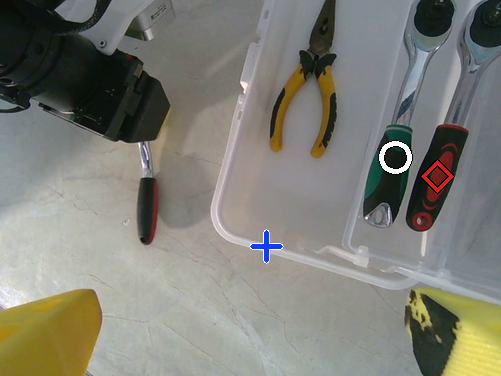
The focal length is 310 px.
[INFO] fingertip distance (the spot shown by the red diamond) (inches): 6
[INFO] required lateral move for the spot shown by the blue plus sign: right
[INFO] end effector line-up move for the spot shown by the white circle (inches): 4 right; 0 up
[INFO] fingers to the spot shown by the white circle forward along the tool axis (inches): 4
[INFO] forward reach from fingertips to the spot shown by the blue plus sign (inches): 4
